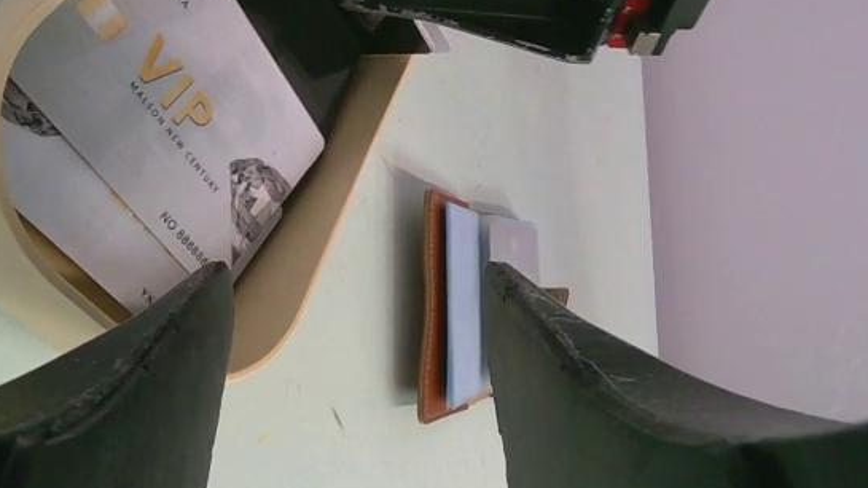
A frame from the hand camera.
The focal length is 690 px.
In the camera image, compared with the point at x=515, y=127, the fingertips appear lower.
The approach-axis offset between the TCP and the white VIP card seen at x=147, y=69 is 54 mm.
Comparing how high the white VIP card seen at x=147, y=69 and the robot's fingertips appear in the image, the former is higher.
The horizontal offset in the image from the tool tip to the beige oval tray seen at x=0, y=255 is 68 mm to the left.
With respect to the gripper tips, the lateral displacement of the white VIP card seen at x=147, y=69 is 53 mm to the left.
